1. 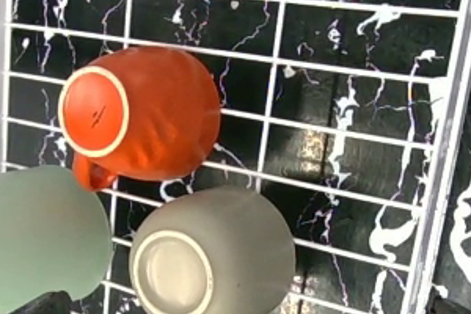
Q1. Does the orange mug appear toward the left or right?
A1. Left

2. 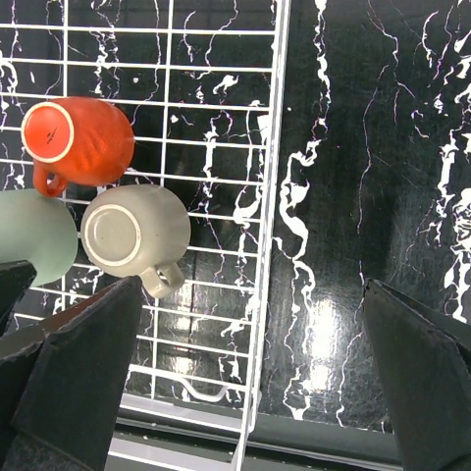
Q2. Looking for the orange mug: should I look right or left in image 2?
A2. Left

